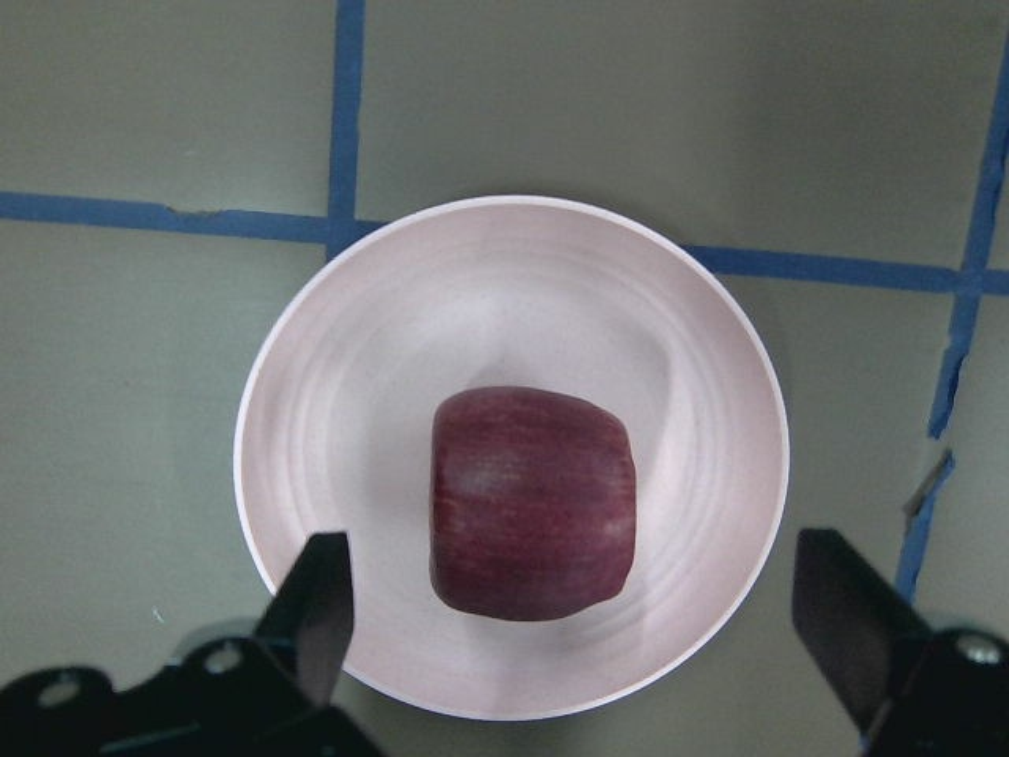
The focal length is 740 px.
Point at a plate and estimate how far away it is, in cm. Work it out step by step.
Pixel: (544, 292)
Edges: (331, 262), (695, 649)
Apparent span = sqrt((695 - 331)^2 + (649 - 262)^2) = 531 px
Real span: about 19.3 cm
Depth = focal length * real span / apparent span = 740 * 19.3 / 531 = 26.9 cm
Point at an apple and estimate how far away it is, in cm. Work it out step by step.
Pixel: (533, 505)
Edges: (533, 388), (533, 620)
Apparent span = 620 - 388 = 232 px
Real span: about 7.1 cm
Depth = focal length * real span / apparent span = 740 * 7.1 / 232 = 22.6 cm
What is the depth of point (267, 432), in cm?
26.6
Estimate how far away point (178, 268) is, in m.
0.271
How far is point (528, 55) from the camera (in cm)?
25.9
